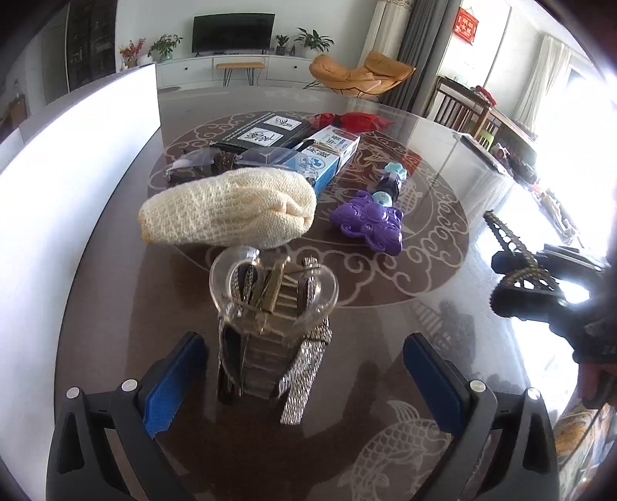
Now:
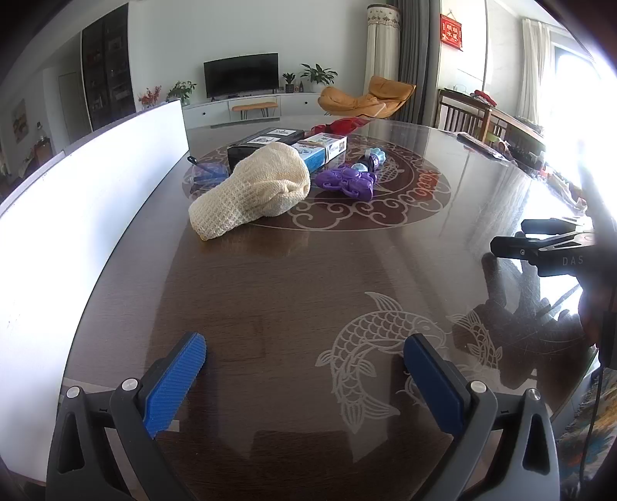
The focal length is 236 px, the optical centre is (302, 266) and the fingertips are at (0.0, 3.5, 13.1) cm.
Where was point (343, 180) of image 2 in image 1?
[367, 223]
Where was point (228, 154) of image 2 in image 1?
[210, 146]
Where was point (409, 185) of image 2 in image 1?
[430, 222]
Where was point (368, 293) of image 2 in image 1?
[390, 402]
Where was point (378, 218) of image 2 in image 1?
[402, 283]
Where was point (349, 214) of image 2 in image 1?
[371, 276]
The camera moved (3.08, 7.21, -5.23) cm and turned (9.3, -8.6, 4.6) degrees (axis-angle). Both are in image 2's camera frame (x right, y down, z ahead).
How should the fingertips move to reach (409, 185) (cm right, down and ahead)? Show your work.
Match in image 1: (430, 222)
Lens distortion: significant, but it mostly cancels in the depth
Without the rotation = (430, 222) rotated by (-9.3, 8.6, -4.6) degrees = (474, 246)
Parallax in x = 474 - 409 = 65 px
Pixels from centre = 474 - 302 = 172 px
Depth = (focal length * move right - pixels from centre * move ahead) / parallax = (236 * 3.08 - 172 * (-5.23)) / 65 = (726.88 - (-899.56)) / 65 = 1626.44 / 65 = 25.0 cm
Right of the camera: about 12.8 cm
Down from the camera: about -9.7 cm
From the fingertips = (right, down, depth) - fingertips = (12.8, -9.7, 25.0) - (0.0, 3.5, 13.1) = (12.8, -13.2, 11.9) cm
Between the fingers? no
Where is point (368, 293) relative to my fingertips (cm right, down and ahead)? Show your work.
Match in image 1: (390, 402)
Lens distortion: too large to triangulate
Estimated depth: about 14.0 cm
Right of the camera = (x - centre x) * depth / focal length = (368 - 302) * 14.0 / 236 = 3.9 cm
Down from the camera = (y - centre y) * depth / focal length = (293 - 266) * 14.0 / 236 = 1.6 cm
From the fingertips = (right, down, depth) - fingertips = (3.9, 1.6, 14.0) - (0.0, 3.5, 13.1) = (3.9, -1.9, 0.9) cm
Between the fingers? maybe
